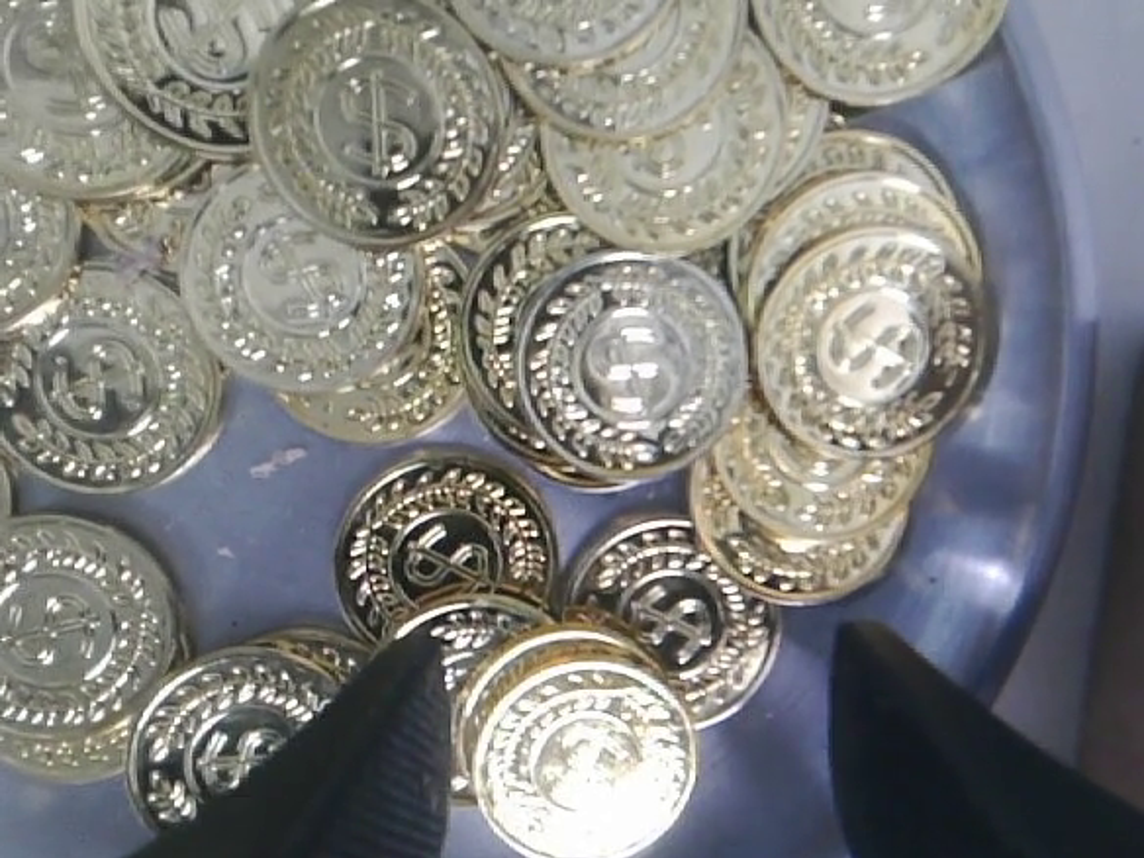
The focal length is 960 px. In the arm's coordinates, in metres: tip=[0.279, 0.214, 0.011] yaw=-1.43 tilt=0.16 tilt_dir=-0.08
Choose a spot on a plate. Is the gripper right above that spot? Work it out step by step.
Plate: at (755, 853)
Spot straight below the gripper: (624, 615)
Offset right in the image ≈ 0.021 m
Offset up in the image ≈ -0.036 m
Image right, in the arm's axes = (cos(yaw), sin(yaw)) = (cos(-1.43), sin(-1.43)) = (0.140, -0.990)
Image up, in the arm's axes = (-sin(yaw), cos(yaw)) = (0.990, 0.140)
Move = offset right * image right + offset up * image up = 0.021 * (0.140, -0.990) + (-0.036) * (0.990, 0.140) = (-0.033, -0.026) m
New position = tip + move = (0.279, 0.214) + (-0.033, -0.026) = (0.246, 0.188) m
Length of the move = sqrt((-0.033)^2 + (-0.026)^2) = 0.042 m
Lined up (within 0.02 m)? 0.042 >= 0.02, so no
